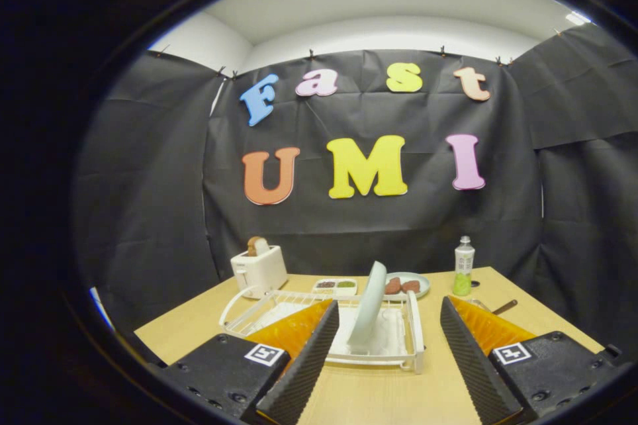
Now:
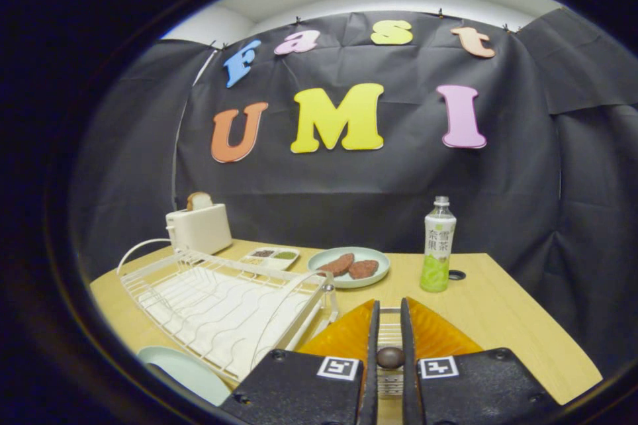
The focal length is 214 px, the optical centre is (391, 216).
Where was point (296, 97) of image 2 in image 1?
[329, 146]
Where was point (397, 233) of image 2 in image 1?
[420, 258]
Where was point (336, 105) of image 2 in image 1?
[366, 156]
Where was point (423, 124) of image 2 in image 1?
[437, 171]
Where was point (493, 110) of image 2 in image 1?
[489, 153]
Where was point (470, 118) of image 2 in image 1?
[473, 164]
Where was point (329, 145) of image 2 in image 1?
[363, 191]
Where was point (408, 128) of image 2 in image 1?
[426, 176]
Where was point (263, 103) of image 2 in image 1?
[295, 148]
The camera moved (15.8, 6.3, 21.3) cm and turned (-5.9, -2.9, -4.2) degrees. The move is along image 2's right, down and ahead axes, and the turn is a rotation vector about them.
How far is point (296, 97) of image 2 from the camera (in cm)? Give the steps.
In image 1: (329, 146)
Lens distortion: too large to triangulate
Depth by eye ~ 65.5 cm
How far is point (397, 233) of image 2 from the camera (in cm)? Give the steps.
In image 1: (420, 258)
Lens distortion: too large to triangulate
Depth by eye ~ 74.2 cm
